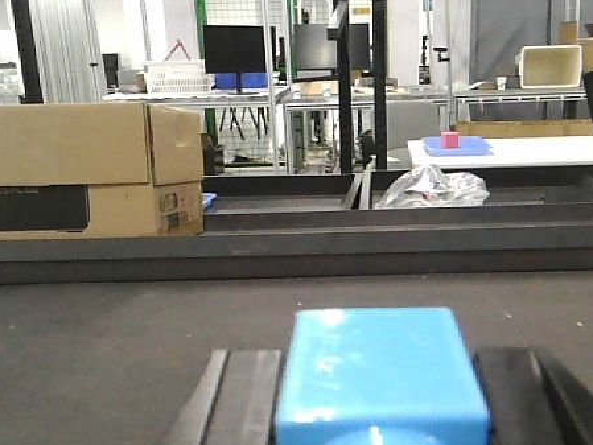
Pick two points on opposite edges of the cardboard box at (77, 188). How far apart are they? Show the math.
Real span: about 21.2 cm
Edge pixels: (76, 105), (78, 237)
Span in pixels = sqrt((78 - 76)^2 + (237 - 105)^2) = 132 px
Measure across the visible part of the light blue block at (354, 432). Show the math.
Real span: about 2.7 cm
Edge pixels: (276, 432), (488, 432)
Span in pixels = 488 - 276 = 212 px
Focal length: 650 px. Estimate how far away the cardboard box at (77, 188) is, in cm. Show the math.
Distance from the camera = focal length * real span / span in pixels = 650 * 21.2 / 132 = 104.4 cm
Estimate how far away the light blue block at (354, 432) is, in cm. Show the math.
Distance from the camera = focal length * real span / span in pixels = 650 * 2.7 / 212 = 8.3 cm
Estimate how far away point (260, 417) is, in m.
0.09
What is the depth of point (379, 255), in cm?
105.1
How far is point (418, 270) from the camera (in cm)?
105.6
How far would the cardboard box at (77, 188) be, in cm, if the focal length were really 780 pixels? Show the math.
Distance from the camera = focal length * real span / span in pixels = 780 * 21.2 / 132 = 125.3 cm
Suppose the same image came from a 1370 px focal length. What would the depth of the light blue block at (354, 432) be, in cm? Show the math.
Distance from the camera = focal length * real span / span in pixels = 1370 * 2.7 / 212 = 17.4 cm
